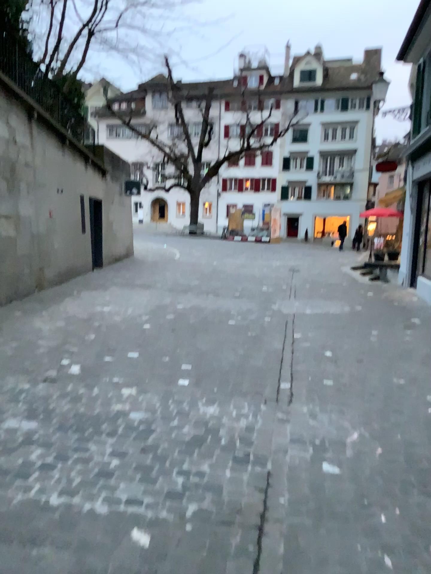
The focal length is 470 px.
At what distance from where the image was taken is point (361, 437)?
3002mm

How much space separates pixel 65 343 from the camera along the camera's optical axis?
4.89 m

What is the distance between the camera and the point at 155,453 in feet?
8.91

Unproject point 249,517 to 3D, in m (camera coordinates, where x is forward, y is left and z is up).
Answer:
(2.16, -0.16, -1.08)

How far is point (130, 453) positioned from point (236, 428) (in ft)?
2.45

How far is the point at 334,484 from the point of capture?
2.45 m

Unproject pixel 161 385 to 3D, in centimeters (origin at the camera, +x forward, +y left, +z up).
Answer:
(386, 43, -85)

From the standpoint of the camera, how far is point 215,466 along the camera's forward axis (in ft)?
8.54

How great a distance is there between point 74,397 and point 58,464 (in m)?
0.98

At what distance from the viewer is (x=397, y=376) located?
4.20 meters

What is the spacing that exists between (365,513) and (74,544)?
130 cm

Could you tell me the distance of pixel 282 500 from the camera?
231cm

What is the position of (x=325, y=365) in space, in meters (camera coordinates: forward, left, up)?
(4.61, -1.08, -0.82)

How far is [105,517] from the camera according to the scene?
2094 mm

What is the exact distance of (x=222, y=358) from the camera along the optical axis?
471cm

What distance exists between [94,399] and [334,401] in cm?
182
